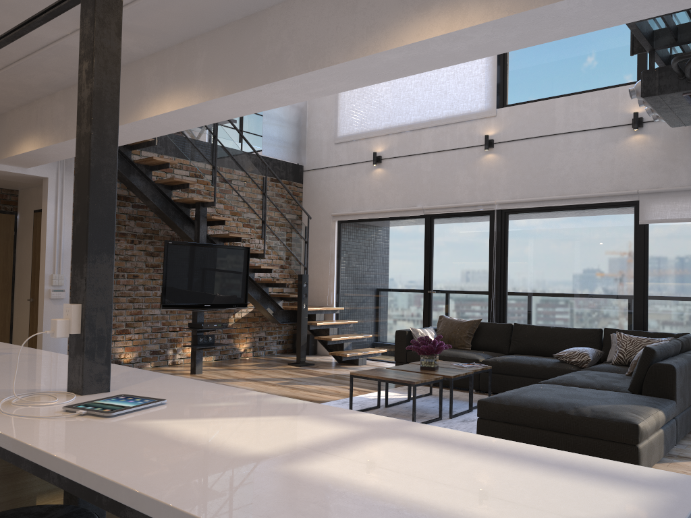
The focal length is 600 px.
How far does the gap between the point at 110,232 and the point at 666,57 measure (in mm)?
4358

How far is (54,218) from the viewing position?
6.48 m

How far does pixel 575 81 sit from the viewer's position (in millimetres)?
6877

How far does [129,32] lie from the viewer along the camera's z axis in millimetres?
3820

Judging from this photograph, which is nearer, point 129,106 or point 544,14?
point 544,14

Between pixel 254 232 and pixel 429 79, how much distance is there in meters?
3.25

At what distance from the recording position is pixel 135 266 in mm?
7222

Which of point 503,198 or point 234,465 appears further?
point 503,198

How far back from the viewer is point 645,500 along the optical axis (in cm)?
108

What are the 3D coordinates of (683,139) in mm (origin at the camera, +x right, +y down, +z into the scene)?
(3448, -1307, 6097)

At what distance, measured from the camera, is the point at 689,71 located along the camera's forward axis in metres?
3.93

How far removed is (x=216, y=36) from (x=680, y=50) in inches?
137

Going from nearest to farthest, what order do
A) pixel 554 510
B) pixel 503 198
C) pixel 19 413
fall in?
pixel 554 510
pixel 19 413
pixel 503 198

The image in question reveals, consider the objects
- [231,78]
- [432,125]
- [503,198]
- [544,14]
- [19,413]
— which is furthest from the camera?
[432,125]

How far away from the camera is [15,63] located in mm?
4387

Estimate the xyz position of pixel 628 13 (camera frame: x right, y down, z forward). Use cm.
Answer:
(116, -104, 245)

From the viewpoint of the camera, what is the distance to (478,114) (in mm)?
7566

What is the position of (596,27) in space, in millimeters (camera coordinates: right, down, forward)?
(1086, -1041, 2591)

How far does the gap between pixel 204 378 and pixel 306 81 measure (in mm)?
4224

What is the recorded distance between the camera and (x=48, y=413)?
1677 millimetres

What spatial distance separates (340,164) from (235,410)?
7.50m

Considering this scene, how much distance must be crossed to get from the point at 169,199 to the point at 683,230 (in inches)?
220

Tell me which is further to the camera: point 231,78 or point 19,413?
point 231,78
